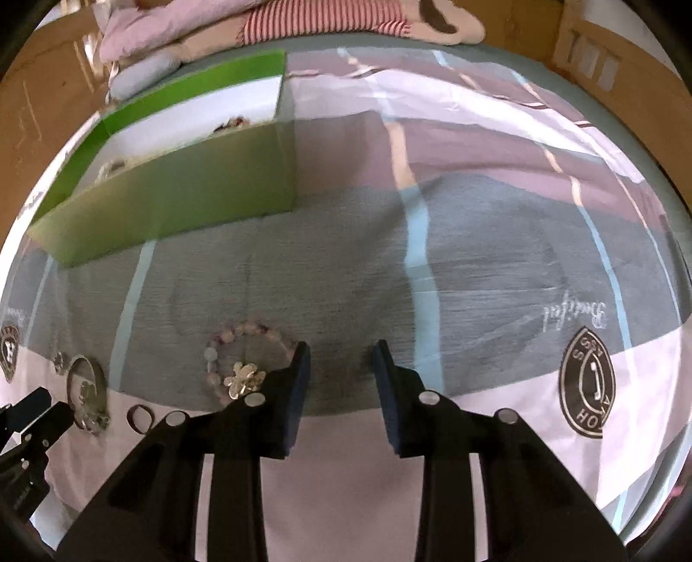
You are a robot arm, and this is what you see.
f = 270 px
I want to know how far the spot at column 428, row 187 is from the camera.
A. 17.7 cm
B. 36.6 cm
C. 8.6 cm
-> A.
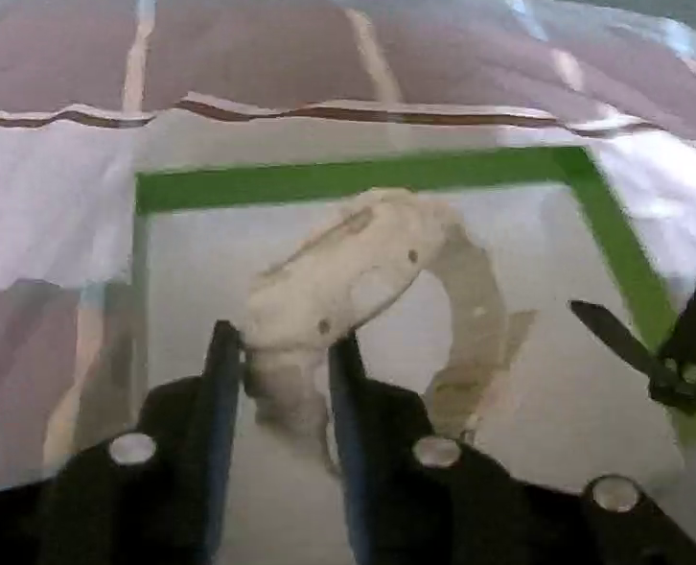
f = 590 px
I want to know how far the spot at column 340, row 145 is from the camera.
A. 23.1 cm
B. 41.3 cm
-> B.
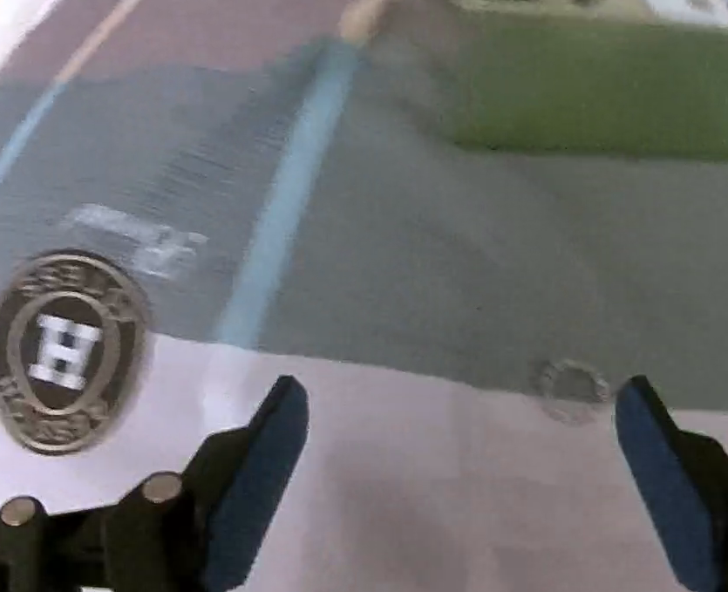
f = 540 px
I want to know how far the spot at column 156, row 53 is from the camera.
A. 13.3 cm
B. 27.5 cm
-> B.
